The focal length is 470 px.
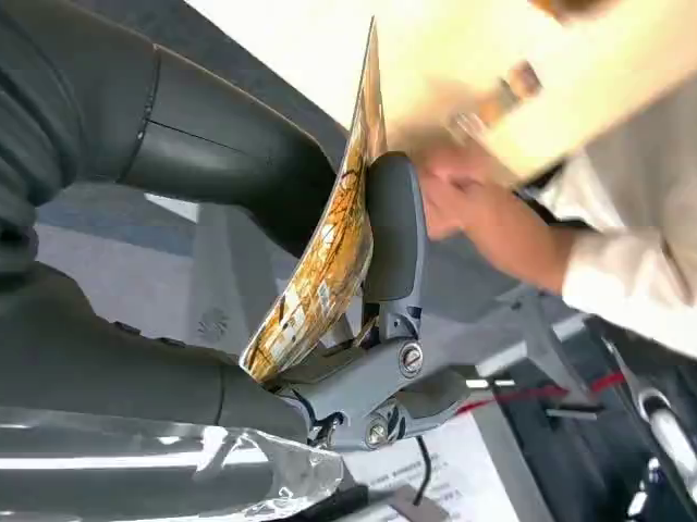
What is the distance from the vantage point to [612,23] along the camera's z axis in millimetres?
398

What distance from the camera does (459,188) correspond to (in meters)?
0.451

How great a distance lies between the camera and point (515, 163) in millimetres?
537

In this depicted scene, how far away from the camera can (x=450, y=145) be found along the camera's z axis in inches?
18.10

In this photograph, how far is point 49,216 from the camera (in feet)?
4.428

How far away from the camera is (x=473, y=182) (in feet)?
1.493

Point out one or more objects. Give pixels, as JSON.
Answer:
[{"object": "thin yellow-and-brown patterned card", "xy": [327, 251]}]

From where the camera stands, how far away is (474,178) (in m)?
0.455
